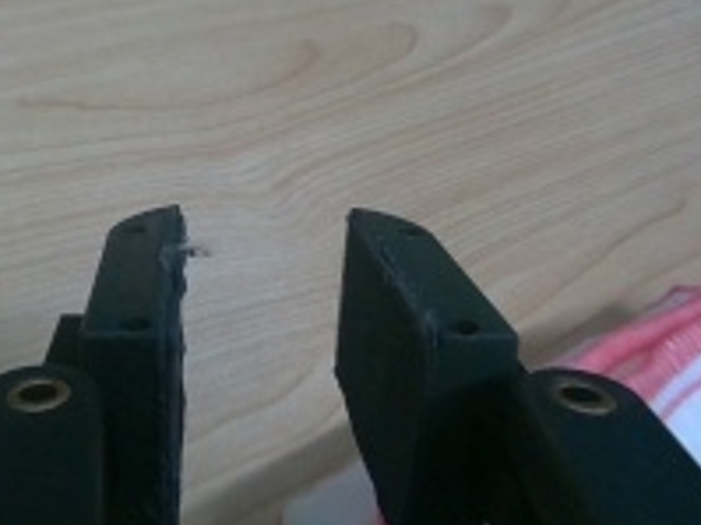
Taking depth into account, what's the distance between the spot at pixel (86, 502) and the spot at pixel (230, 8)? Round it. Write numbers in words. -> twenty-one centimetres
in the picture how much farther away the spot at pixel (100, 96) is than the spot at pixel (660, 403)
Round it. Write numbers in words. -> three centimetres
Is the spot at pixel (100, 192) more remote from the camera than the spot at pixel (505, 125)? -> no
